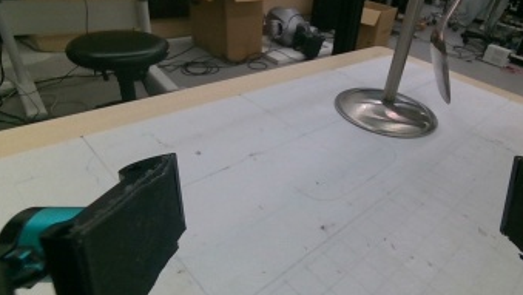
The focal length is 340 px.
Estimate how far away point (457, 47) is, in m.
3.619
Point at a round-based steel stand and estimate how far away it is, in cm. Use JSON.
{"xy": [403, 119], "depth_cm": 46.2}
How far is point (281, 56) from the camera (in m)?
2.457
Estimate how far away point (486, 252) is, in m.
0.284
